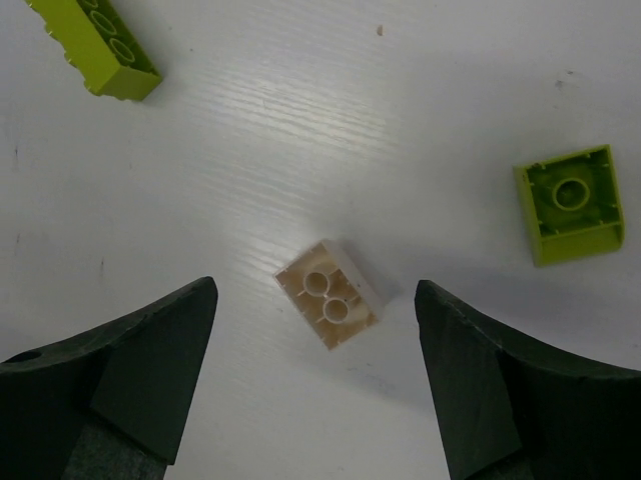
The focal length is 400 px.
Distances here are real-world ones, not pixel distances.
How much is the distance from pixel (x=295, y=245) to pixel (x=390, y=392)? A rough figure will do.
Answer:
4 inches
Find the distance between pixel (x=80, y=197) and the camera. A rough figure will do.
Answer:
9 inches
Give me the depth of pixel (x=341, y=72). A rough figure will do.
Answer:
7 inches
what depth is pixel (x=444, y=117) at
A rough figure will do.
Answer:
7 inches
How far from the camera would you say pixel (x=295, y=245) is? A rough figure will do.
Answer:
8 inches
Guess how far pixel (x=390, y=392) is from the lens. A rough figure will do.
Answer:
8 inches
please estimate depth for pixel (x=366, y=346)
A rough figure will do.
Answer:
8 inches
